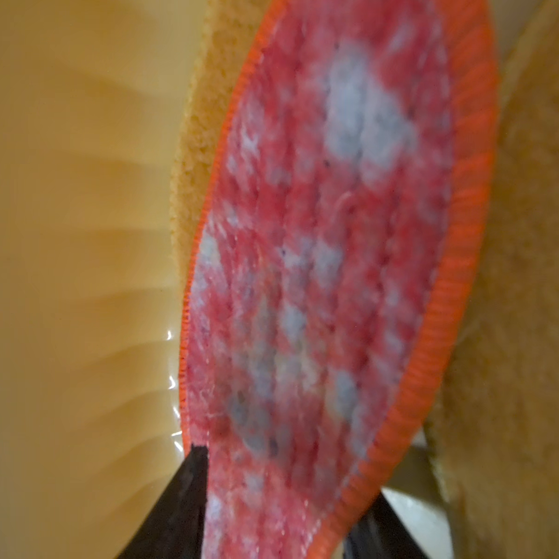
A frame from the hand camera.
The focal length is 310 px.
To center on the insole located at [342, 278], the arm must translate right.
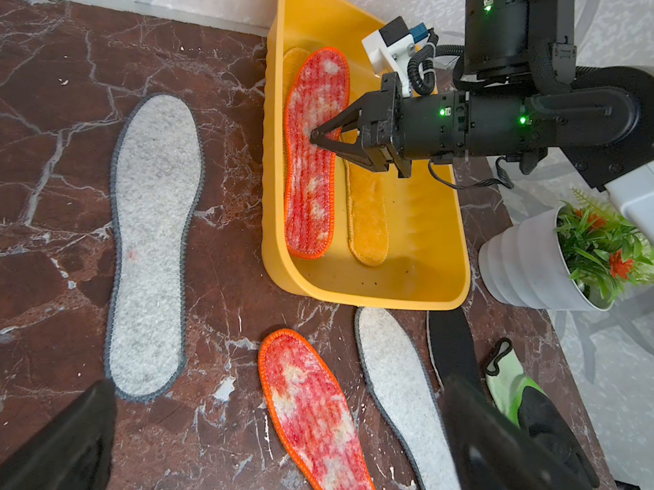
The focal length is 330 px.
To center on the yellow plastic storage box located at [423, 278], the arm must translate right.
